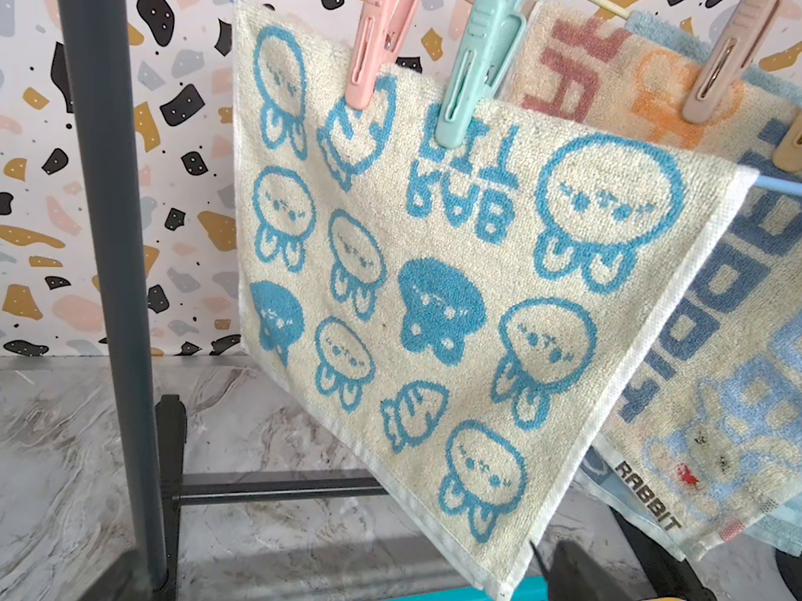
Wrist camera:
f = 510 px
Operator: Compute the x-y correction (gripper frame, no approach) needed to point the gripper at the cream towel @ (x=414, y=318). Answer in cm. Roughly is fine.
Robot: 4 centimetres right / 6 centimetres down
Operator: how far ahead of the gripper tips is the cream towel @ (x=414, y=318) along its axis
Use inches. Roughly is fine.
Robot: 7 inches
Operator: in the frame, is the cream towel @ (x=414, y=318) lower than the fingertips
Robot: no
